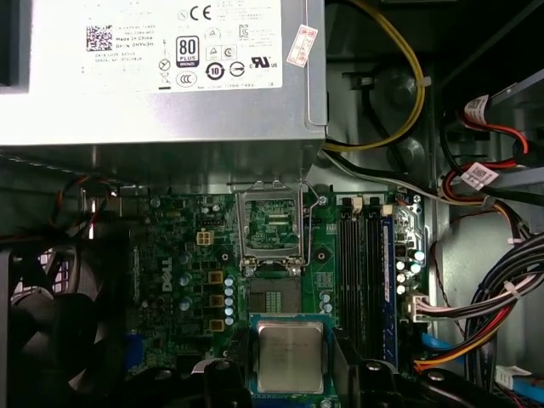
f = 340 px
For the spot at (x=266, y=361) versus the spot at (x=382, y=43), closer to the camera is the spot at (x=266, y=361).
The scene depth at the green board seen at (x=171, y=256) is 10.5 inches.
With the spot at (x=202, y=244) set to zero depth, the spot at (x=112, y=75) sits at -5.1 inches.
